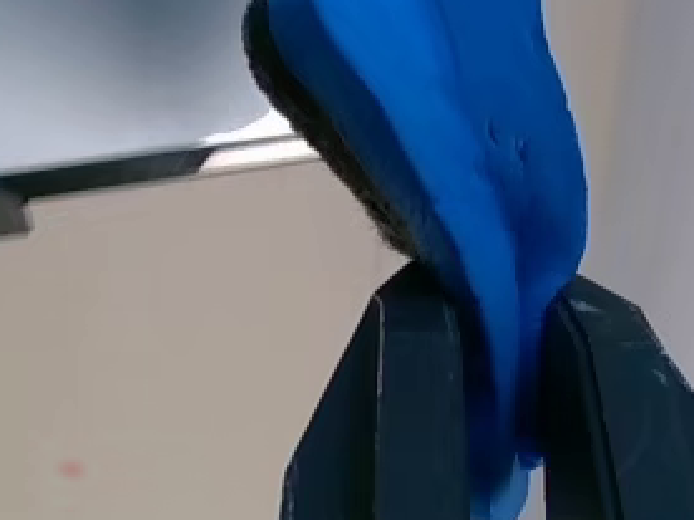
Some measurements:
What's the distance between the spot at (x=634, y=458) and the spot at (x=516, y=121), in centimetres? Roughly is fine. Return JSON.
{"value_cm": 4}
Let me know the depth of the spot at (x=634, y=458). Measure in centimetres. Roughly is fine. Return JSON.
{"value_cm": 9}
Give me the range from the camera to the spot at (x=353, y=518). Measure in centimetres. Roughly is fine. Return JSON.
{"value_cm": 9}
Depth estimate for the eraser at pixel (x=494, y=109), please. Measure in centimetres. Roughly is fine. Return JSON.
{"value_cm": 11}
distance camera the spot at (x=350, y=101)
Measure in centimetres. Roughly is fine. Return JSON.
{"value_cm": 11}
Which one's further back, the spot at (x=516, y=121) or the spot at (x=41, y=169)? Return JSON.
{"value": "spot at (x=41, y=169)"}
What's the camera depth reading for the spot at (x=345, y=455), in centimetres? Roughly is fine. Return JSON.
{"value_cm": 9}
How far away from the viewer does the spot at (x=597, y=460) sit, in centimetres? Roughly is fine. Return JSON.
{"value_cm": 9}
